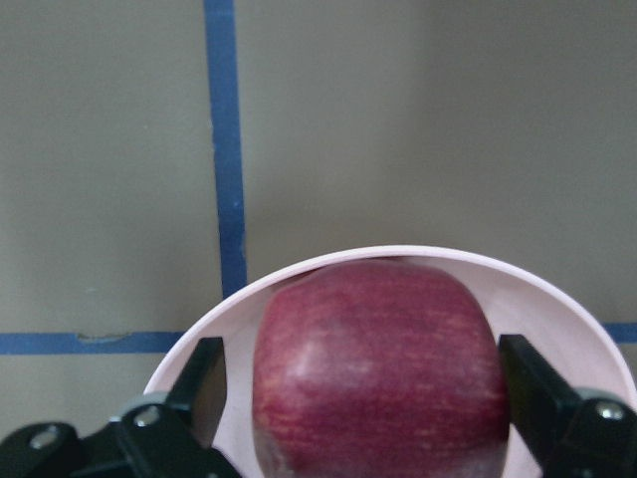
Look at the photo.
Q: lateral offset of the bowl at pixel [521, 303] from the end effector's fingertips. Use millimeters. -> It's 59 mm to the right.
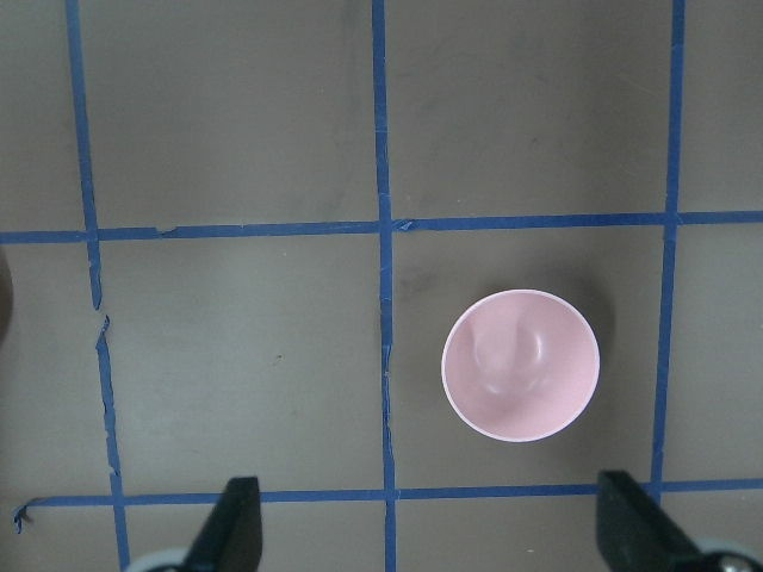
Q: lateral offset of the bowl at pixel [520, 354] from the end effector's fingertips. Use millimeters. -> It's 101 mm to the right.
